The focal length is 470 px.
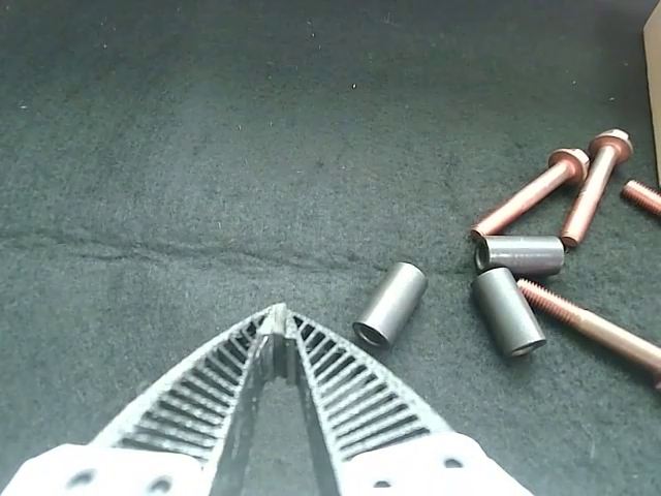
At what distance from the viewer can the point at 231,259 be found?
20.0 centimetres

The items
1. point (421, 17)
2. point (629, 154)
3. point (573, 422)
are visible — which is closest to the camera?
point (573, 422)

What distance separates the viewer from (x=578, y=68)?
0.27m

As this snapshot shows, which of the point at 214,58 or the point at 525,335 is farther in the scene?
the point at 214,58

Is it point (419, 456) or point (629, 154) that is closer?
point (419, 456)

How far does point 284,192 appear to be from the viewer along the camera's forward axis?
22.0 centimetres

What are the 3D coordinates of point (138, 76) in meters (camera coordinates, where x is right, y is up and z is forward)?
(-0.108, 0.097, 0.262)

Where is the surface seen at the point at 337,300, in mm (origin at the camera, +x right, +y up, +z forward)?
(2, -20, 191)

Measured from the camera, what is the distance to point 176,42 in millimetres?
279

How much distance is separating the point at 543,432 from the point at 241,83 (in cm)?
22.2

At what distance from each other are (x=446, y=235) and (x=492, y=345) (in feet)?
0.17

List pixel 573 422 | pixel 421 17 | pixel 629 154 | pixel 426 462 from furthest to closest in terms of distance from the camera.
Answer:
1. pixel 421 17
2. pixel 629 154
3. pixel 573 422
4. pixel 426 462

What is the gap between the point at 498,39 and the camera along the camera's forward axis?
28.3 cm

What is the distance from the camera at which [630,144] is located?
0.724ft

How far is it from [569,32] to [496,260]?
18.8cm

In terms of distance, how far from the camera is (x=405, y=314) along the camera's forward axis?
17.6 cm

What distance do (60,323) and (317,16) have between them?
23.0cm

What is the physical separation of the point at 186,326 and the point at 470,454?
0.436 ft

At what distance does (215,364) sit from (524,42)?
0.27 m

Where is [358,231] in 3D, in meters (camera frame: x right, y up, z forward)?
(0.012, 0.008, 0.208)

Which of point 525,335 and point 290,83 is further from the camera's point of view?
point 290,83

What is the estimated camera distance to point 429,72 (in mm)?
266

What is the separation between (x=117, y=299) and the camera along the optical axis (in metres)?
0.19
